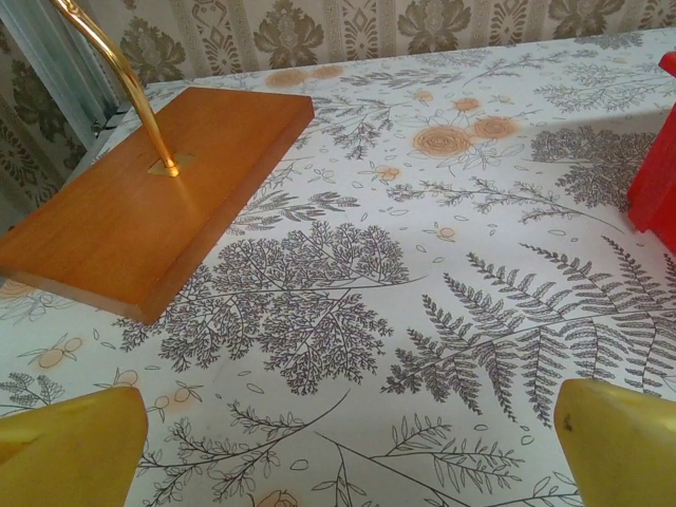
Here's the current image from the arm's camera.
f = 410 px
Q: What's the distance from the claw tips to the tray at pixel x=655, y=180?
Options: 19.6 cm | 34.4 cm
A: 19.6 cm
